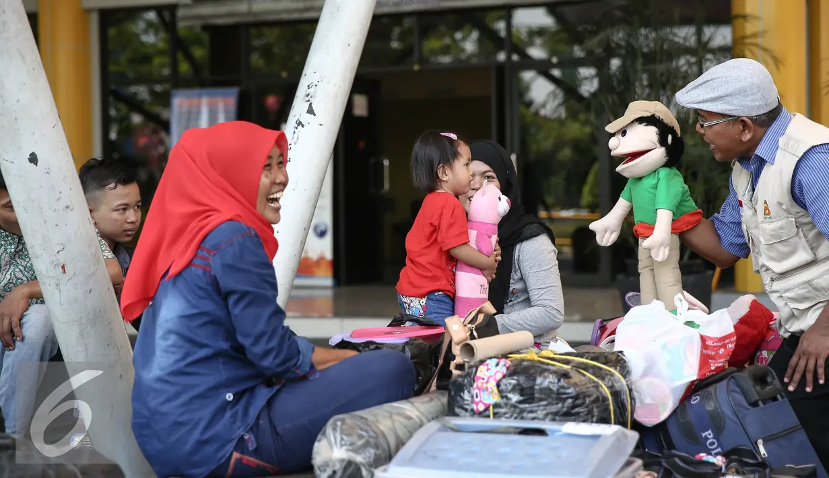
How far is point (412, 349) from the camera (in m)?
3.008
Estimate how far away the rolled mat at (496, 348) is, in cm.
267.4
